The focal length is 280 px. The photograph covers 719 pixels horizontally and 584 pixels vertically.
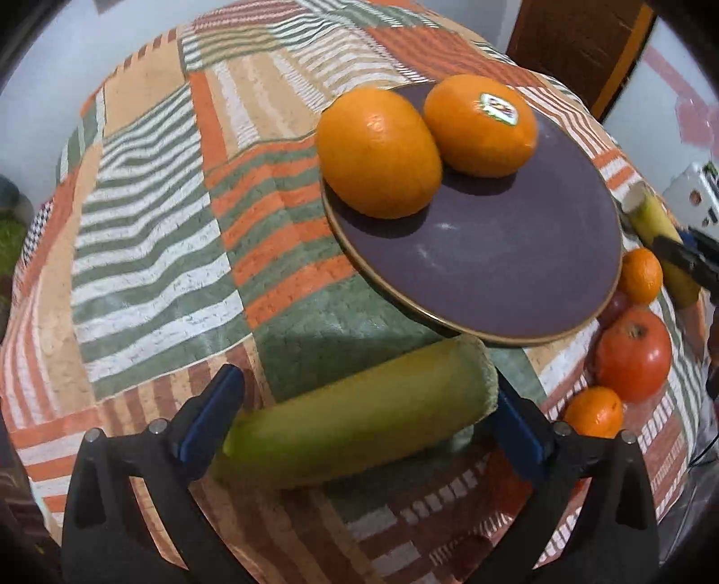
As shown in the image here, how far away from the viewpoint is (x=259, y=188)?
0.140m

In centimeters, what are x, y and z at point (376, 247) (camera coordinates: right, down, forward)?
(0.7, -1.9, 12.5)

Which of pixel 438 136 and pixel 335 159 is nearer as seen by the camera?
pixel 335 159

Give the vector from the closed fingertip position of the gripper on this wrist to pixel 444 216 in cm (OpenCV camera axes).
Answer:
(4.5, -7.4, 0.8)

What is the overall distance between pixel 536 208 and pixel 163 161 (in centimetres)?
28.3

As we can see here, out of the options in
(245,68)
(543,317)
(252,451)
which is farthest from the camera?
(245,68)

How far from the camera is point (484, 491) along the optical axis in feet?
0.289

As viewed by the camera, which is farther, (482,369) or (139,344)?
(139,344)

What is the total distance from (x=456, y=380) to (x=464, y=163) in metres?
0.109

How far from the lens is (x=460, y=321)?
108mm

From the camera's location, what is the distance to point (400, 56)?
21.4cm

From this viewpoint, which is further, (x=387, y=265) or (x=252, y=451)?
(x=387, y=265)

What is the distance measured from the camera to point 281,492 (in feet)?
0.299

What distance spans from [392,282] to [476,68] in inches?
10.18

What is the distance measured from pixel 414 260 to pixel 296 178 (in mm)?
82

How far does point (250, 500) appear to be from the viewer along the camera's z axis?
87 mm

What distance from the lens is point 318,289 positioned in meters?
0.121

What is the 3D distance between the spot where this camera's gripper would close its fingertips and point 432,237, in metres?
0.070

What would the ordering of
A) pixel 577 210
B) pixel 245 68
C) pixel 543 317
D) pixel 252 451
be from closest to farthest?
pixel 252 451, pixel 543 317, pixel 577 210, pixel 245 68

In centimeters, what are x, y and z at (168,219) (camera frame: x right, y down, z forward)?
(-12.8, -4.7, 14.8)

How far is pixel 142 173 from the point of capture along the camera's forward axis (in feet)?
0.544

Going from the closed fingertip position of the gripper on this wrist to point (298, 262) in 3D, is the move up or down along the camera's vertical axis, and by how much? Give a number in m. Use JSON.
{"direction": "up", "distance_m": 0.048}

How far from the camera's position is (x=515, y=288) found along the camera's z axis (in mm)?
120

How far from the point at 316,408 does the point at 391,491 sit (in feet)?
0.170

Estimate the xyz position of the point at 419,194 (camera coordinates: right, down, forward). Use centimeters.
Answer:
(2.5, -4.1, 11.2)

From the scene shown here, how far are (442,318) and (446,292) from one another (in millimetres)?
14

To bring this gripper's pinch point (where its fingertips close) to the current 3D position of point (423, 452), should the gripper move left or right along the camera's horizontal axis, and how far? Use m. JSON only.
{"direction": "right", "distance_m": 0.026}
